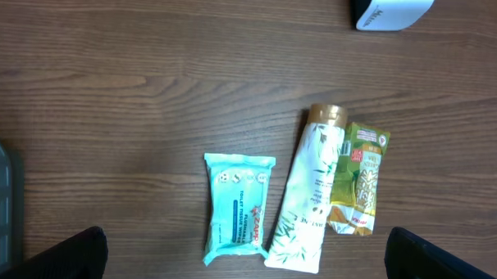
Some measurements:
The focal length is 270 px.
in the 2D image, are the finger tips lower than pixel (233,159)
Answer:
yes
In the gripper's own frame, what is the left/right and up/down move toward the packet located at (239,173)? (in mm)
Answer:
left: 3 mm, down: 95 mm
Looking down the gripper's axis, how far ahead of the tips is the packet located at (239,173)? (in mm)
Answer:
202 mm
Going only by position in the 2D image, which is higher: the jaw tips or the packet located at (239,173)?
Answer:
the packet located at (239,173)
